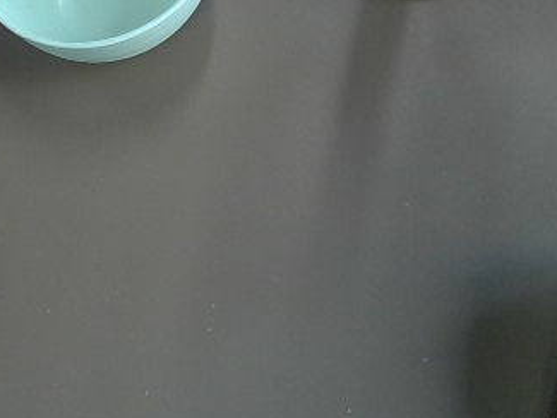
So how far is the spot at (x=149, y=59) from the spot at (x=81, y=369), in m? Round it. 0.18m
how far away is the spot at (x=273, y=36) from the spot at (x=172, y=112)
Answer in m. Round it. 0.07m
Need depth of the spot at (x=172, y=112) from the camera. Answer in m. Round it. 0.44m
